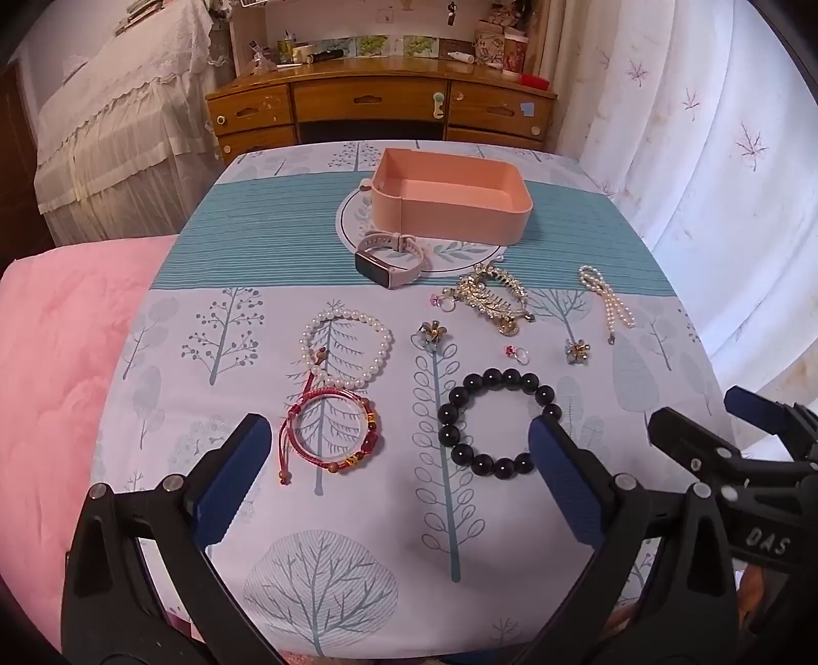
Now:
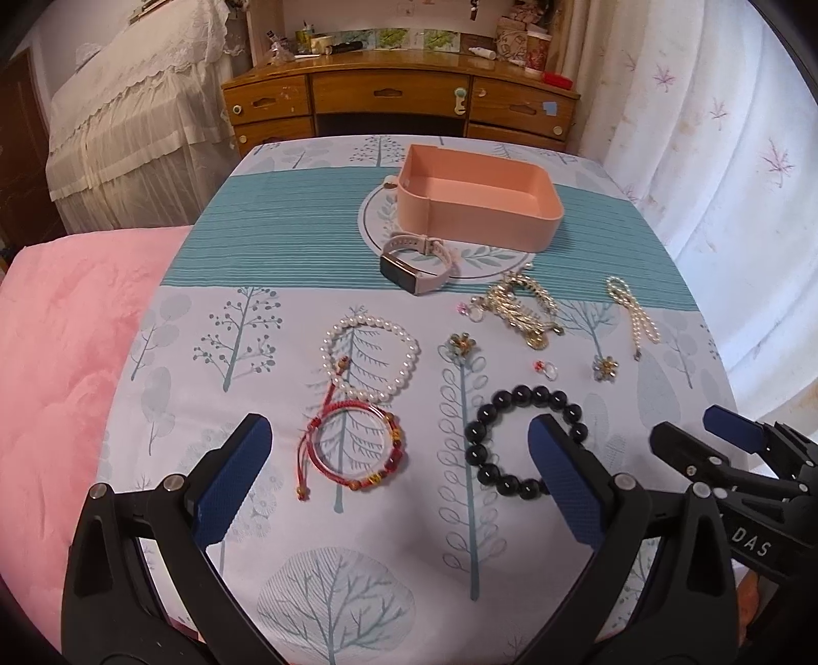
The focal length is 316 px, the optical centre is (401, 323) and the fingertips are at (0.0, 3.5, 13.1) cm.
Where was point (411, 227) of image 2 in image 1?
[385, 226]
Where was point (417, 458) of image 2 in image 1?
[392, 440]
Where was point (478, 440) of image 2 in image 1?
[451, 421]
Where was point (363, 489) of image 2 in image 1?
[341, 471]
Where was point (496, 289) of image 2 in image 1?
[467, 280]
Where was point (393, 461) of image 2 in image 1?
[369, 443]
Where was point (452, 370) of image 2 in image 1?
[424, 357]
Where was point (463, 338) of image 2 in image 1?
[434, 326]
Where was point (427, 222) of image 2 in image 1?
[400, 220]
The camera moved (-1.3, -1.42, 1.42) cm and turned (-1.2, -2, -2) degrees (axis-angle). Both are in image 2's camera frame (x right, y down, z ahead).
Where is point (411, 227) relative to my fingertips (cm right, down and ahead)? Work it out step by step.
Same point in image 1: (385, 226)
Lens distortion: too large to triangulate
Depth by eye ≈ 34.1 cm
Right of the camera ≈ 1.1 cm
Down from the camera ≈ -10.6 cm
Offset = (right, down, depth) − fingertips = (1.1, -10.6, 34.1) − (0.0, 3.5, 13.1) = (1.1, -14.1, 21.0) cm
Between the fingers? no
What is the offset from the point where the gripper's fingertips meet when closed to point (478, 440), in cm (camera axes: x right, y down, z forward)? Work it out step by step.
Same point in image 1: (451, 421)
Lens distortion: too large to triangulate
Depth by eye ≈ 21.4 cm
Right of the camera ≈ 5.7 cm
Down from the camera ≈ 8.5 cm
Offset = (right, down, depth) − fingertips = (5.7, 8.5, 21.4) − (0.0, 3.5, 13.1) = (5.7, 5.0, 8.3) cm
Between the fingers? no
